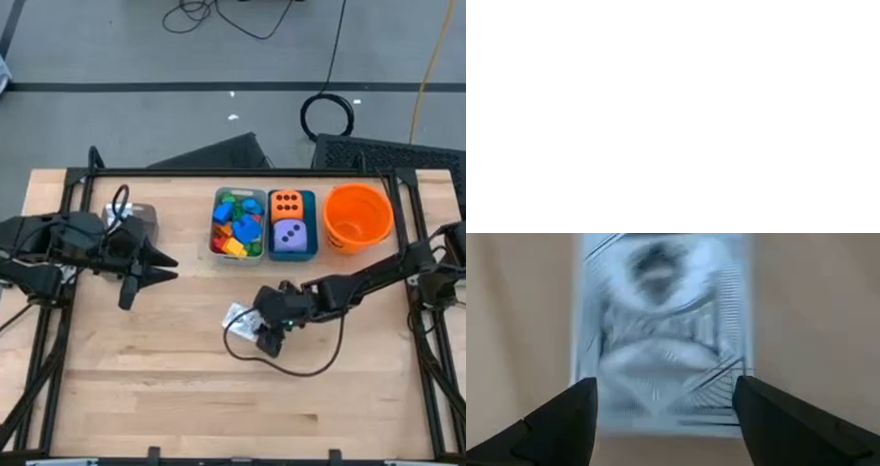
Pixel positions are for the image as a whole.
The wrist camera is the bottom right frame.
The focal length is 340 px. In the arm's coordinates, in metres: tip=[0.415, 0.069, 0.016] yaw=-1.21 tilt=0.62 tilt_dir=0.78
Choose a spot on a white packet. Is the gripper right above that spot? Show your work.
White packet: pixel (660, 307)
Where the gripper would land: (669, 390)
Error right in the image ≈ -0.002 m
Error up in the image ≈ 0.029 m
Image right, in the arm's axes = (cos(yaw), sin(yaw)) = (cos(-1.21), sin(-1.21)) = (0.353, -0.936)
Image up, in the arm's axes = (-sin(yaw), cos(yaw)) = (0.936, 0.353)
Move = error right · image right + error up · image up = -0.002 · (0.353, -0.936) + 0.029 · (0.936, 0.353) = (0.026, 0.012) m
Goal = tip + move = (0.415, 0.069) + (0.026, 0.012) = (0.441, 0.081) m
Length of the move = √(0.026² + 0.012²) = 0.029 m
Lined up (within 0.02 m)? 0.029 ≥ 0.02, so no
